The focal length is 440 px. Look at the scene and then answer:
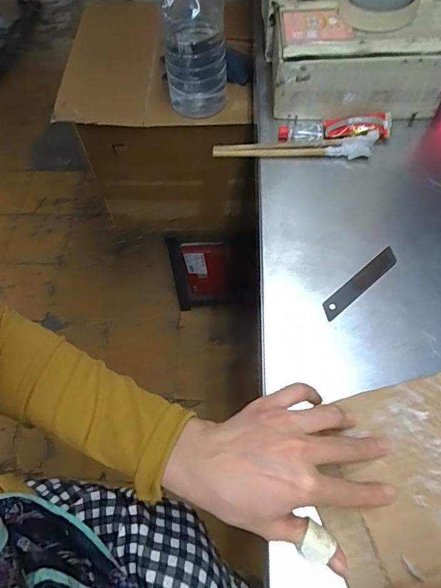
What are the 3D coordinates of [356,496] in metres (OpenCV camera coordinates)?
(0.093, 0.138, 0.322)

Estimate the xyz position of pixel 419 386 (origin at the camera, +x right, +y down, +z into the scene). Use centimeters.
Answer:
(16.2, 7.4, 38.1)

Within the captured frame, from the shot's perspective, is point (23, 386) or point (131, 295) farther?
point (131, 295)

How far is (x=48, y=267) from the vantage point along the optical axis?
1.405 metres

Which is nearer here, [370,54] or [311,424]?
[311,424]

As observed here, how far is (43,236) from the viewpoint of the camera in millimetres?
1529

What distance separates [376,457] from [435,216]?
0.865 ft

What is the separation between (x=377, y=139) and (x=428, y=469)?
1.147ft

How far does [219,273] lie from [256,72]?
59.5 cm

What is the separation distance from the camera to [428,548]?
0.330 metres

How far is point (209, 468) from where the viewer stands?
1.005 feet

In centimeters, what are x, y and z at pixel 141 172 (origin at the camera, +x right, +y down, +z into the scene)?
(-14.5, -22.2, 77.0)

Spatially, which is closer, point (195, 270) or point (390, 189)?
point (390, 189)

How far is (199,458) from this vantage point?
30.9cm

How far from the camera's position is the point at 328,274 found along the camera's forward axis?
1.444 ft

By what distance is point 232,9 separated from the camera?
0.753 metres

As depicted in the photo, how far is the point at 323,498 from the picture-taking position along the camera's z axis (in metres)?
0.302

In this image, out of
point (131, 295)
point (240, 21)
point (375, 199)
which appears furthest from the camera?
point (131, 295)

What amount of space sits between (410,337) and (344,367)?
0.068 meters

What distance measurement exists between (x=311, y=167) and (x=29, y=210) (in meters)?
1.294

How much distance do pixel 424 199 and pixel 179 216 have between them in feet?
1.674

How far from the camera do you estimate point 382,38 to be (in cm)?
47.8

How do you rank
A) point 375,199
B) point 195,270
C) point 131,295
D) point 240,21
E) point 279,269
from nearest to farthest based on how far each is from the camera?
point 279,269 → point 375,199 → point 240,21 → point 195,270 → point 131,295
